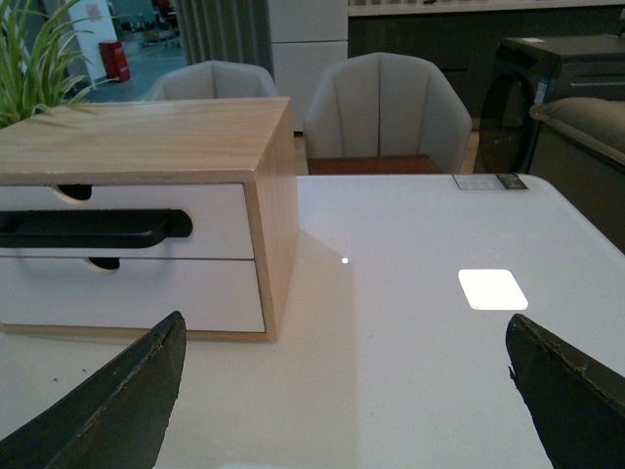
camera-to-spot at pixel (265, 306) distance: 414 mm
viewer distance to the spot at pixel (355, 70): 1161 mm
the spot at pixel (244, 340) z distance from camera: 453 mm
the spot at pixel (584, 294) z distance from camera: 520 mm
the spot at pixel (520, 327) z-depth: 94 mm
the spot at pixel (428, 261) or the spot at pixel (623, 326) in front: the spot at pixel (623, 326)
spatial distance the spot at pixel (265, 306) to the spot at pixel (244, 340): 68 mm
